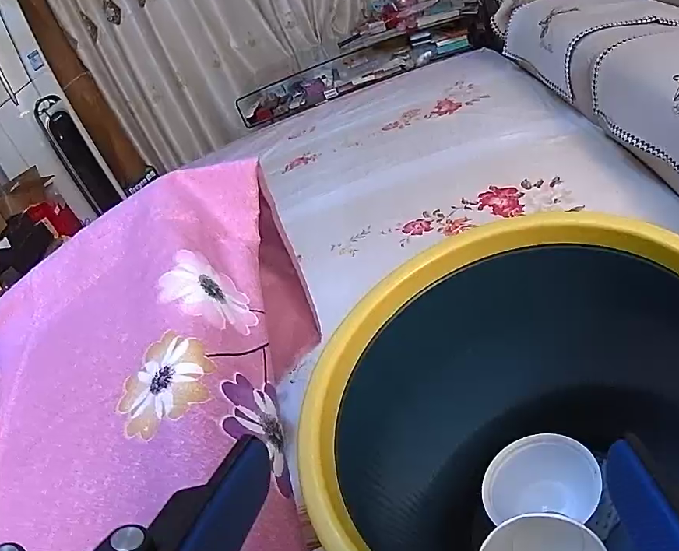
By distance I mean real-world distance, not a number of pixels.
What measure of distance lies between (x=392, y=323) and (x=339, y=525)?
4.98 inches

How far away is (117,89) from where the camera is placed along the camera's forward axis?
2562mm

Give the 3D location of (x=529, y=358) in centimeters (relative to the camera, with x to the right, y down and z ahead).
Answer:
(13.4, 5.9, 31.7)

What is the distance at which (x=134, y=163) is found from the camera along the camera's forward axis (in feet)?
8.853

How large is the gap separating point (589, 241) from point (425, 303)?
0.345 feet

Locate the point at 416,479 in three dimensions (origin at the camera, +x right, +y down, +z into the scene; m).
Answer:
(0.048, 0.136, 0.296)

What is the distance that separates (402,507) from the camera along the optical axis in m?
0.267

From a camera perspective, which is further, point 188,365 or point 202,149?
point 202,149

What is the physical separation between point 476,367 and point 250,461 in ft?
0.792

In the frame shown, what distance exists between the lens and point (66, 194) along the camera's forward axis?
7.560 feet

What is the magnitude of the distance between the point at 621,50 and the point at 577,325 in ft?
3.373

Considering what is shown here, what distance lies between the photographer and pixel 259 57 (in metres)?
2.615

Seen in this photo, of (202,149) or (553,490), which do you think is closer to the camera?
(553,490)

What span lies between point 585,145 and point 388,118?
0.830 metres

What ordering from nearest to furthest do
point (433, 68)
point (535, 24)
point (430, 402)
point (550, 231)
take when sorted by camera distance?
point (550, 231), point (430, 402), point (535, 24), point (433, 68)

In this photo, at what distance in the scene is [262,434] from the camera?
229 millimetres

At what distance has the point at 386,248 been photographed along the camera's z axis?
1.161 m

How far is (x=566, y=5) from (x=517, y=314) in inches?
57.29

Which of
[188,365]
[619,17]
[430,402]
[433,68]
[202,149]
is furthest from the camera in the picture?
[202,149]

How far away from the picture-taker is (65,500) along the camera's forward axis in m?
0.202

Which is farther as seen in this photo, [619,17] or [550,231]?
[619,17]

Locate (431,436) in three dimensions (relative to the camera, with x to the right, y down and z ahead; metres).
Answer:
(0.061, 0.111, 0.313)

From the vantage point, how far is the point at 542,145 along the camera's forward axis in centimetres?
124.2
